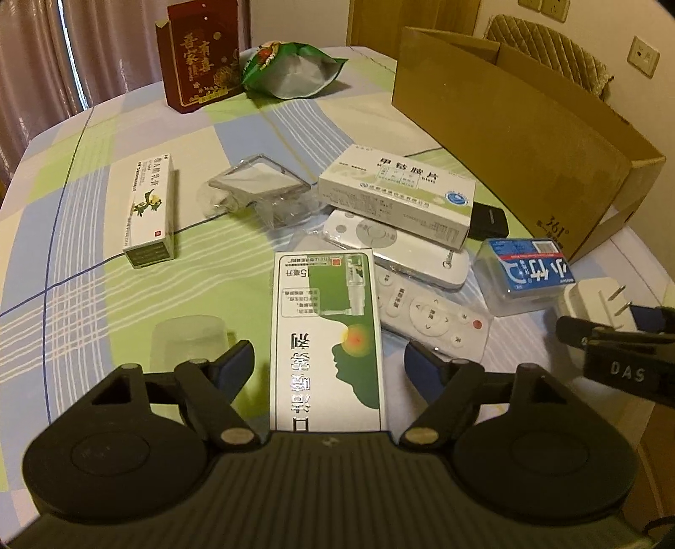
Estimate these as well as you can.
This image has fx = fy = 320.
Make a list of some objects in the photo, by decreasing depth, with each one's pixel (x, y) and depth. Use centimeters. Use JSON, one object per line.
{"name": "green plastic bag", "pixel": [281, 70], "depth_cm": 35.4}
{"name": "black plastic object", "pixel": [487, 221], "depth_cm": 24.0}
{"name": "clear plastic packaging", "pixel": [280, 197], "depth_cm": 22.4}
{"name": "clear plastic packaging", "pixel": [301, 240], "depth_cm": 21.6}
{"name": "white remote control", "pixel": [434, 263], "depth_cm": 21.3}
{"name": "white medicine box", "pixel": [430, 202], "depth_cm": 21.1}
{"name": "brown cardboard box", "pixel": [572, 170], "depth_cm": 18.9}
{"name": "clear plastic packaging", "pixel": [514, 276], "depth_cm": 18.9}
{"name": "white remote control", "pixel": [409, 309], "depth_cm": 18.9}
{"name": "clear plastic packaging", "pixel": [174, 341], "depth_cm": 17.9}
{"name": "black plastic object", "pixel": [294, 490], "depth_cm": 4.5}

